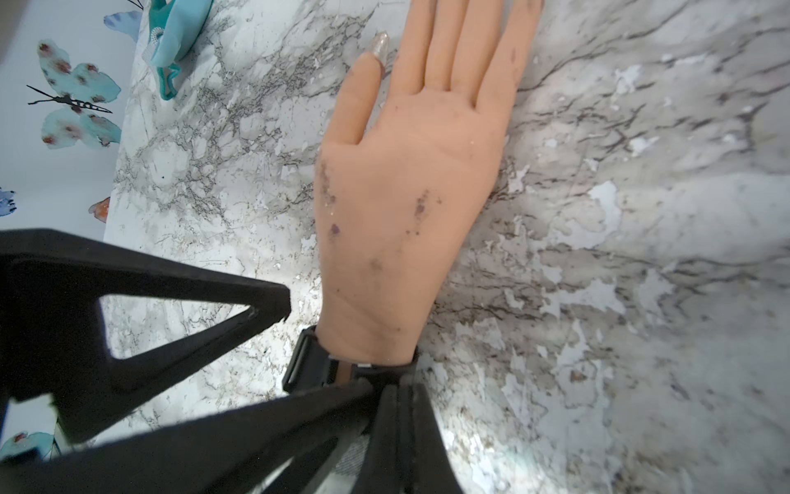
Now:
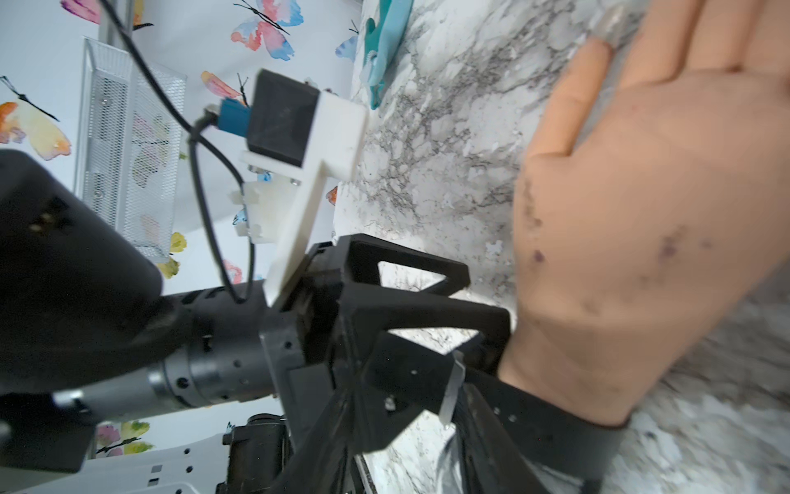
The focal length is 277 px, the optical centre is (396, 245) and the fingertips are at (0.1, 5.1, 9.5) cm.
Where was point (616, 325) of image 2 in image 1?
[393, 274]
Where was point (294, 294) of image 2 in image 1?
out of view
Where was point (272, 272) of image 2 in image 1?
out of view
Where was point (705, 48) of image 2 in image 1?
[432, 73]
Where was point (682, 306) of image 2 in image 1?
[431, 251]
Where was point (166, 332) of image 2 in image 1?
out of view
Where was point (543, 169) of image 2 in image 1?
[335, 153]
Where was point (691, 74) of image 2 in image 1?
[427, 90]
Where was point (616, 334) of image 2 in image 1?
[394, 282]
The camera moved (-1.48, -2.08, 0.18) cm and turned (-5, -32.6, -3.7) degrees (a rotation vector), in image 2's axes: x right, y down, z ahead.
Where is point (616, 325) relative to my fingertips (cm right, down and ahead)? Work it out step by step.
In image 1: (393, 274)
Lens distortion: small
With the camera's turn undone = (393, 274) rotated by (5, 32.6, 3.7) degrees = (567, 257)
Disparity in y = 257 - 325 = -68 px
Pixels from centre = 257 - 245 = 12 px
Depth = (focal length * move down - pixels from centre * move ahead) / disparity = (277 * (-2.08) - 12 * 0.18) / (-68) = (-576.16 - 2.16) / (-68) = -578.32 / (-68) = 8.5 cm
Right of the camera: about 6.8 cm
Down from the camera: about 2.3 cm
From the fingertips = (right, down, depth) - fingertips = (6.8, 2.3, 8.5) - (0.1, 5.1, 9.5) = (6.7, -2.8, -1.0) cm
Between the fingers? no
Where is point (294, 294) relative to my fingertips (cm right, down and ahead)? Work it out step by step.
In image 1: out of view, so can't triangulate
Depth: about 12.4 cm
Right of the camera: about -4.6 cm
Down from the camera: about 2.0 cm
From the fingertips = (right, down, depth) - fingertips = (-4.6, 2.0, 12.4) - (0.1, 5.1, 9.5) = (-4.7, -3.1, 2.9) cm
Between the fingers? no
